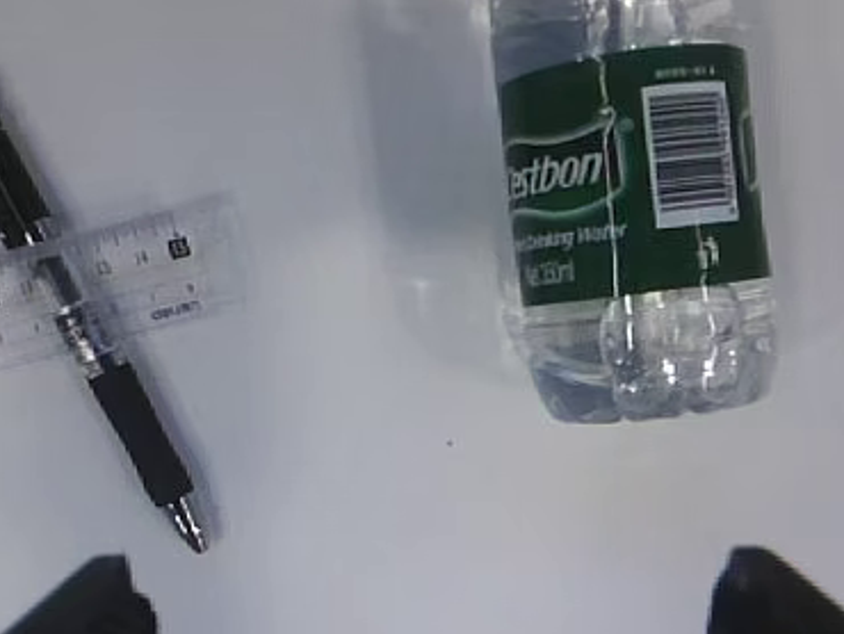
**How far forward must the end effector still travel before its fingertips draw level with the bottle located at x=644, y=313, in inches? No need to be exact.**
Approximately 5 in.

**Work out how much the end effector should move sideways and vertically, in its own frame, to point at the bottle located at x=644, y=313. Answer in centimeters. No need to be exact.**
5 cm right / 2 cm down.

